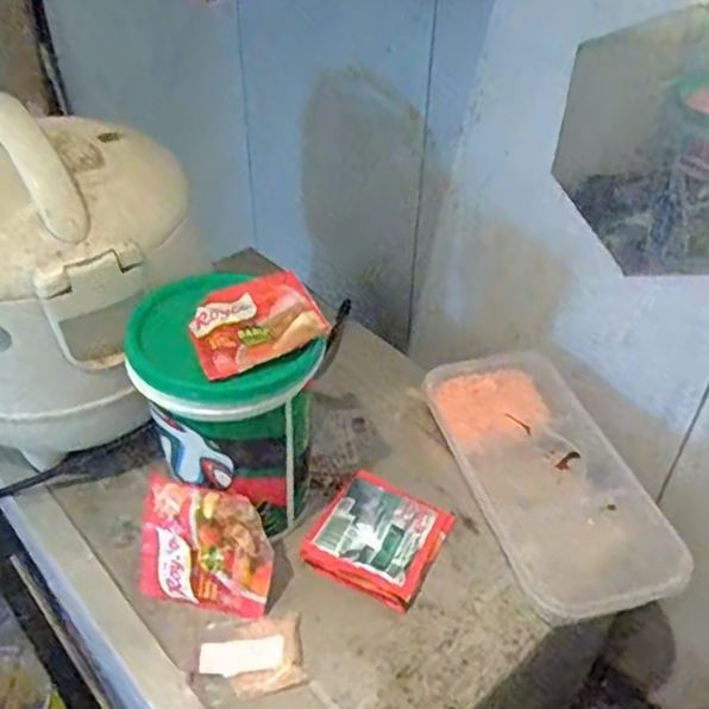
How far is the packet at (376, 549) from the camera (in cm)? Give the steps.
Opposite edges: (322, 512), (430, 566)
Real span ≈ 8.0 cm
Span in the image = sqrt((430 - 322)^2 + (566 - 512)^2) = 121 px
Focal length ≈ 740 px
Distance from the camera = focal length * real span / span in the image = 740 * 8.0 / 121 = 48.9 cm
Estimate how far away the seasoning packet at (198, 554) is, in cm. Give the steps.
Opposite edges: (141, 532), (273, 562)
Real span ≈ 8.3 cm
Span in the image = sqrt((273 - 141)^2 + (562 - 532)^2) = 135 px
Distance from the camera = focal length * real span / span in the image = 740 * 8.3 / 135 = 45.5 cm
